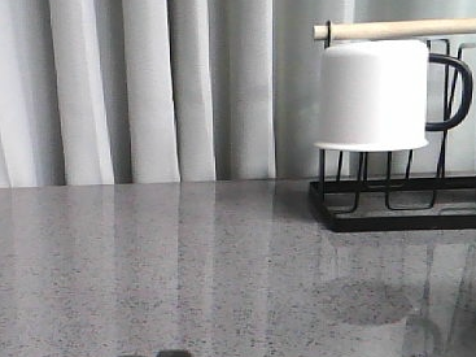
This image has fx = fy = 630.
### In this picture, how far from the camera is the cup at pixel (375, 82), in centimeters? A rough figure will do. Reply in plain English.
The cup at pixel (375, 82) sits 52 centimeters from the camera.

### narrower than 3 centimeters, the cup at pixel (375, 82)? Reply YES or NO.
NO.

